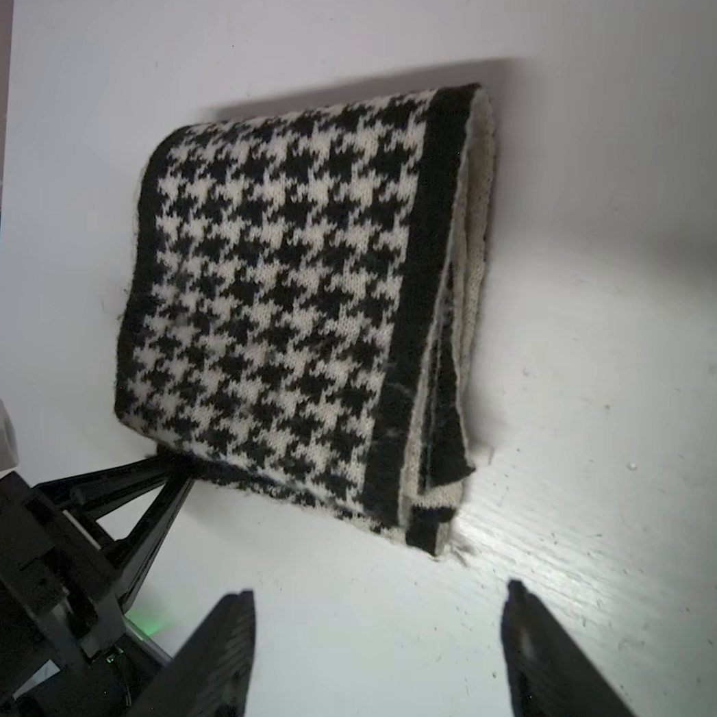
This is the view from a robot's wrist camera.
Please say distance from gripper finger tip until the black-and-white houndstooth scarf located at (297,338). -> 0.143 m
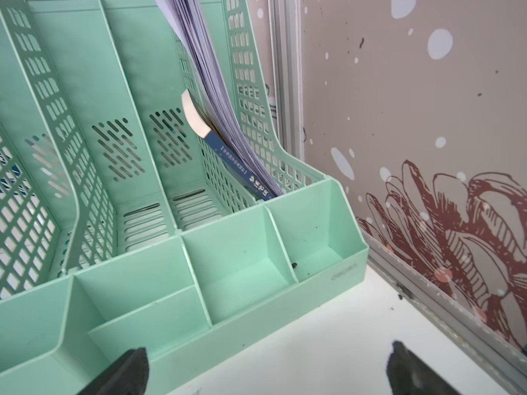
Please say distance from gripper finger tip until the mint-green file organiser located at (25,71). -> 0.327 m
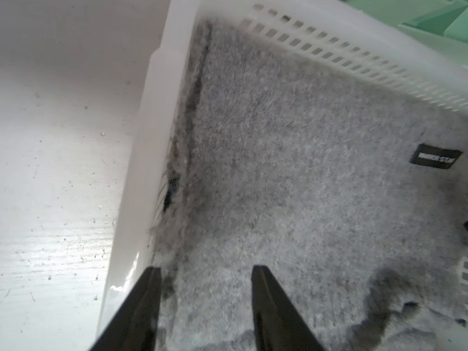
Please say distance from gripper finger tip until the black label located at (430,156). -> 0.219 m
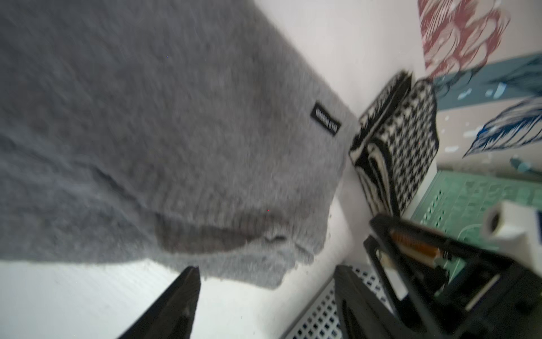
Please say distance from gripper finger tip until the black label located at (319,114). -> 0.157 m
